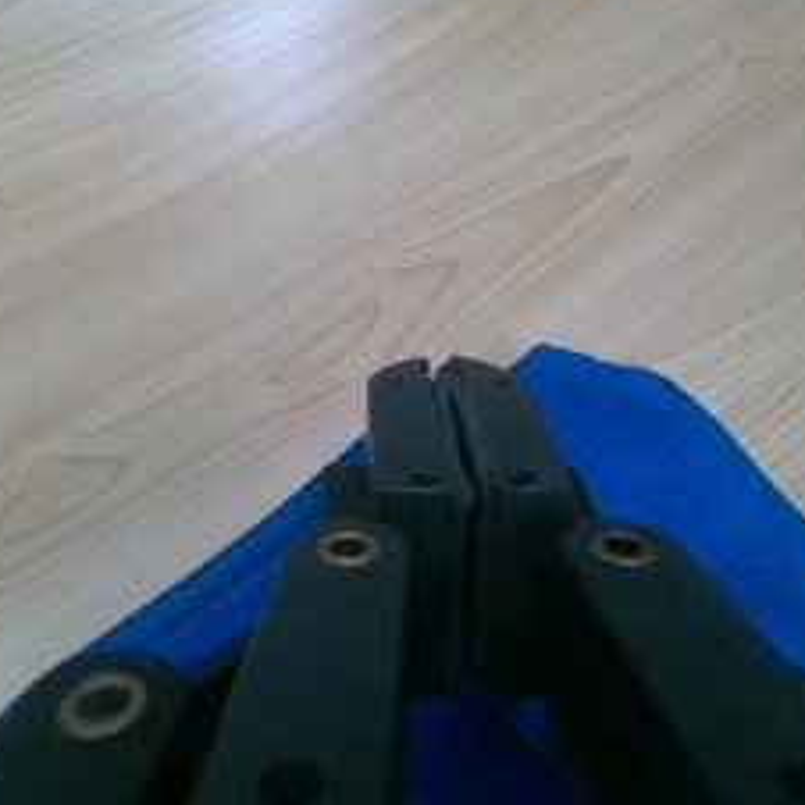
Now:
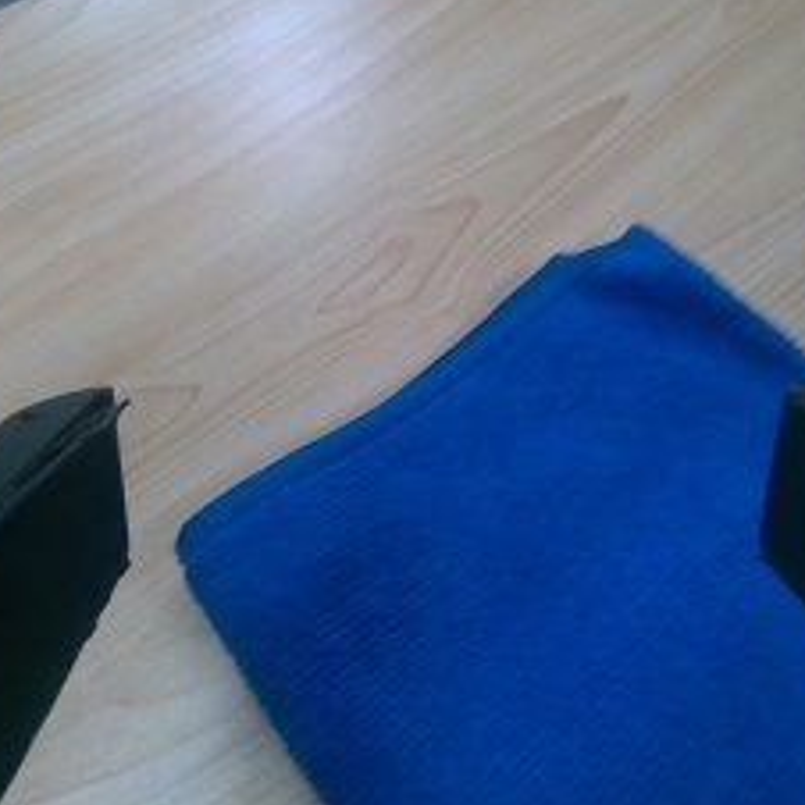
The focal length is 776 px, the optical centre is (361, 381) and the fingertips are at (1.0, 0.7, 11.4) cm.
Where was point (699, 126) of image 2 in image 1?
[700, 201]
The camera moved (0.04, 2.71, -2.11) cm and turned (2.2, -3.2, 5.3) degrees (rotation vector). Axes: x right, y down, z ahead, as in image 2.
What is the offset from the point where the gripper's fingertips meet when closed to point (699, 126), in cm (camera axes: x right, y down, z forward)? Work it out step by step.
Match in image 1: (700, 201)
Lens distortion: small
With the camera's turn undone = (700, 201) rotated by (-2.2, 3.2, -5.3) degrees = (732, 195)
Disparity in y = 195 - 126 = 69 px
Pixels from centre = 195 - 381 = -186 px
Depth = (focal length · move down - pixels from centre · move ahead) / disparity = (776 · 2.71 - (-186) · (-2.11)) / 69 = (2102.96 - 392.46) / 69 = 1710.5 / 69 = 24.8 cm
Right of the camera = (x - centre x) · depth / focal length = (699 - 361) · 24.8 / 776 = 10.8 cm
Down from the camera = (y - centre y) · depth / focal length = (126 - 381) · 24.8 / 776 = -8.1 cm
From the fingertips = (right, down, depth) - fingertips = (10.8, -8.1, 24.8) - (1.0, 0.7, 11.4) = (9.8, -8.8, 13.4) cm
If I closed now, would that point be between the fingertips? no
